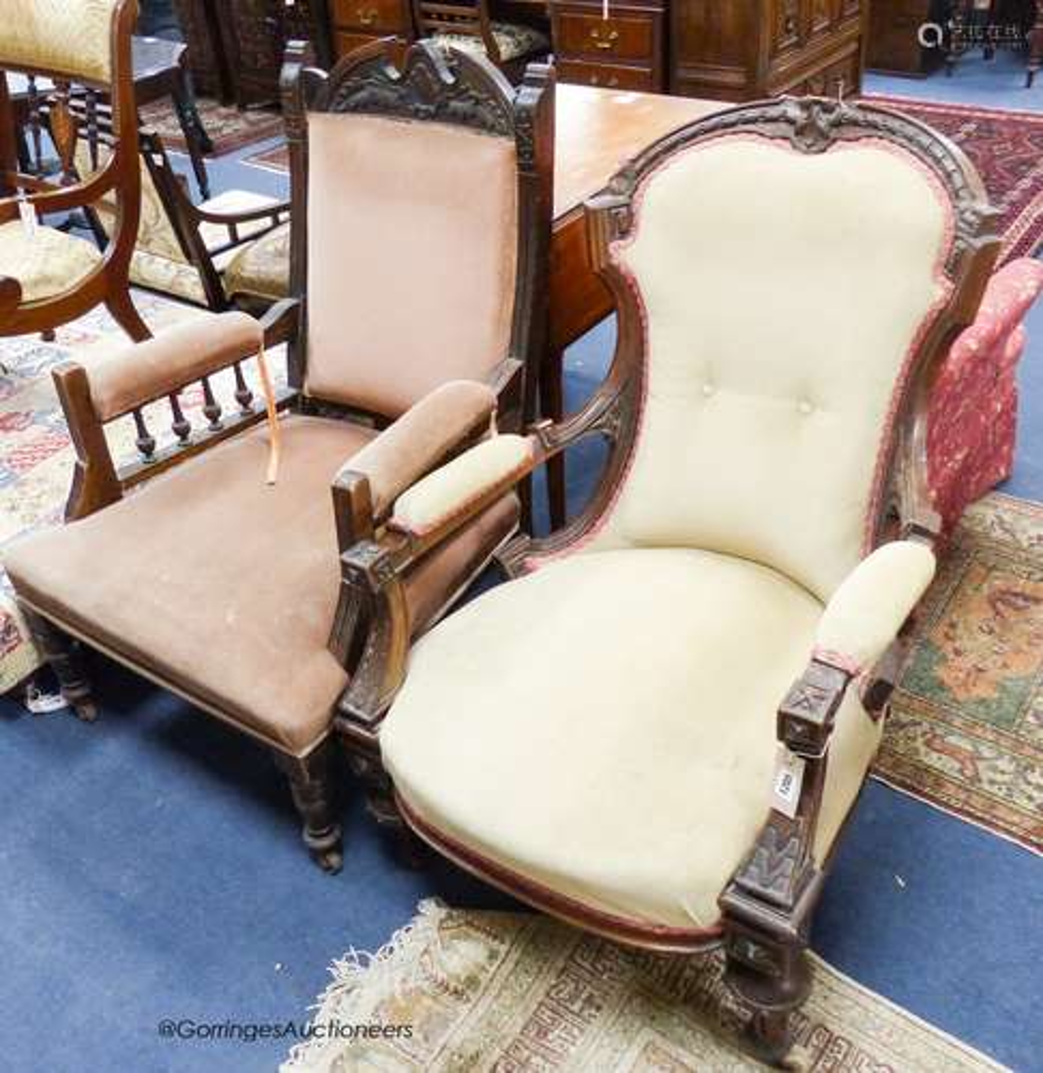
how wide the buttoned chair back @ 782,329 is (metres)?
0.57
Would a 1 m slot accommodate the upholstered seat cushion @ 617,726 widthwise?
yes
